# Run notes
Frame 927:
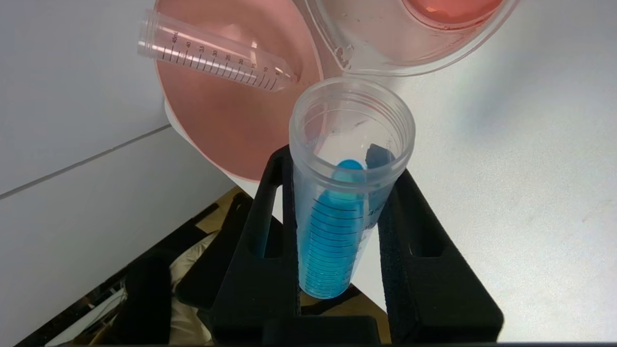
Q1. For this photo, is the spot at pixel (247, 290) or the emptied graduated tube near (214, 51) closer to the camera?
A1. the spot at pixel (247, 290)

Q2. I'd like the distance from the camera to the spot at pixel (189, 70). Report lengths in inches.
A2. 10.4 in

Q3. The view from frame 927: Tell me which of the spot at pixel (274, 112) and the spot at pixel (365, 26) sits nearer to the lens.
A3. the spot at pixel (365, 26)

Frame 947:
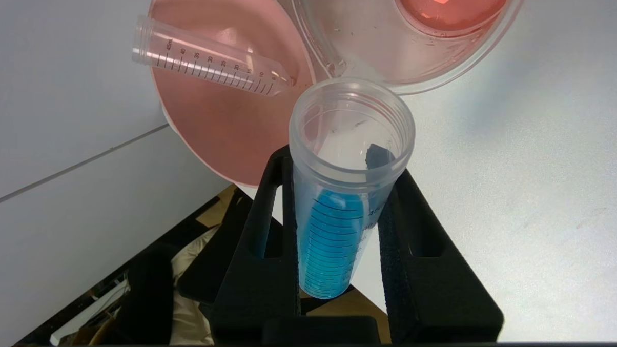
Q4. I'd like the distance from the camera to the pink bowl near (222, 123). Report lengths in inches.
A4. 11.2 in

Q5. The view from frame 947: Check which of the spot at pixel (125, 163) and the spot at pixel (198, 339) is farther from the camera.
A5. the spot at pixel (198, 339)

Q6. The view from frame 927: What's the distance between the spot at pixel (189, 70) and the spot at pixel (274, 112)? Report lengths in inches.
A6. 3.0 in

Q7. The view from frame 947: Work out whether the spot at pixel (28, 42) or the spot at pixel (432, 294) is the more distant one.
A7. the spot at pixel (28, 42)

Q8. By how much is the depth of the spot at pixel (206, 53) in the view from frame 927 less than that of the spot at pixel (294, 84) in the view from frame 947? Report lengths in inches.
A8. 1.9 in

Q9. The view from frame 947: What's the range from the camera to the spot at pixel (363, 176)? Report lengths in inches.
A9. 3.5 in

